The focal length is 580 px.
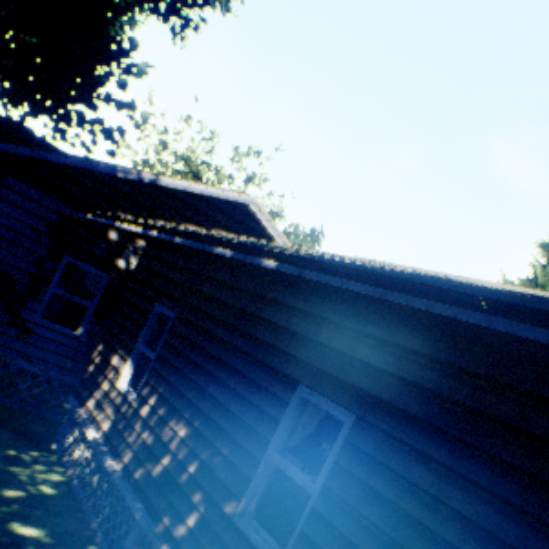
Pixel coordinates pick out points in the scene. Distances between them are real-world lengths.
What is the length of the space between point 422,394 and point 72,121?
28.0 meters

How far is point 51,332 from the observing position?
13450mm

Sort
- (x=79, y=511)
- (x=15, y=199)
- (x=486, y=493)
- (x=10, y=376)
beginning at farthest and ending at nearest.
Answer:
(x=10, y=376), (x=15, y=199), (x=79, y=511), (x=486, y=493)

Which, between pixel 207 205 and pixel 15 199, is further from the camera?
pixel 207 205

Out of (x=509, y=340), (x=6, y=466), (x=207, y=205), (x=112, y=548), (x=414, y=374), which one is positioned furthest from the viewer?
(x=207, y=205)

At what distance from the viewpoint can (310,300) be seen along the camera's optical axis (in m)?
6.57

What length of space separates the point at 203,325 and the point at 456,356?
186 inches

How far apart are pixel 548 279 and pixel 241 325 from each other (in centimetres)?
2253

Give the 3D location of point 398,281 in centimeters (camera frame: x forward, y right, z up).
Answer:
(340, 73, -5)

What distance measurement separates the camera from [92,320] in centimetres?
1381

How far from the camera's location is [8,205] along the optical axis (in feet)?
42.3

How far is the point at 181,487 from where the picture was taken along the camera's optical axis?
699cm

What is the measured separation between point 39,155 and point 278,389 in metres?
8.48

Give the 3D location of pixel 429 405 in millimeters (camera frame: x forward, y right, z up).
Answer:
(4467, 1240, -1041)

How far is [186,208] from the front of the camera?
14547 millimetres

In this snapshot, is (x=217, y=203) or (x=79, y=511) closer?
(x=79, y=511)

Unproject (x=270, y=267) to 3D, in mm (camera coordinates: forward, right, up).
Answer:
(4944, -16, 36)

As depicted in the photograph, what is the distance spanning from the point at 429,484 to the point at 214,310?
4.89 metres

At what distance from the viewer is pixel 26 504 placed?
8.69m

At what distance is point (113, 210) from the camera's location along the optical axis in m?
13.8

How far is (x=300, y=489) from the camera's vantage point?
13.0 m

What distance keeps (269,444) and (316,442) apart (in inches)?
359

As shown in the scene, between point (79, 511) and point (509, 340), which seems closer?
point (509, 340)
